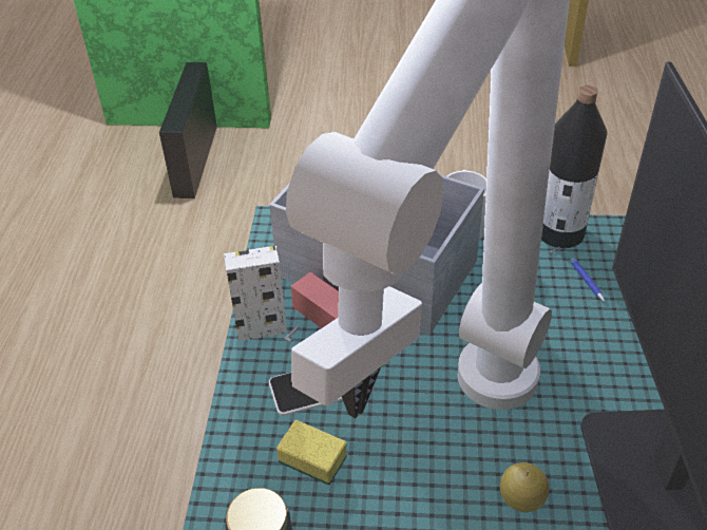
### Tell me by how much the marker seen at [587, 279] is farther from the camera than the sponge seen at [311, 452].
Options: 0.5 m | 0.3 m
0.3 m

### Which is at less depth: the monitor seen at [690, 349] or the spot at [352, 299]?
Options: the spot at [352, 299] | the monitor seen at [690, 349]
the spot at [352, 299]

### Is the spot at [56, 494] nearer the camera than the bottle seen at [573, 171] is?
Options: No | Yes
No

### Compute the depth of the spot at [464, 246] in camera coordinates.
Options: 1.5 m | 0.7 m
1.5 m

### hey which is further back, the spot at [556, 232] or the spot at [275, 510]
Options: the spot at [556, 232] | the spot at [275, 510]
the spot at [556, 232]

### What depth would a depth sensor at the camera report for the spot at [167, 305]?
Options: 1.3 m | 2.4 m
2.4 m

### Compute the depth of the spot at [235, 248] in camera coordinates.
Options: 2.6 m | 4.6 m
2.6 m

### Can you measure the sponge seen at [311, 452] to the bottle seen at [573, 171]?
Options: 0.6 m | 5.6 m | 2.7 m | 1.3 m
0.6 m

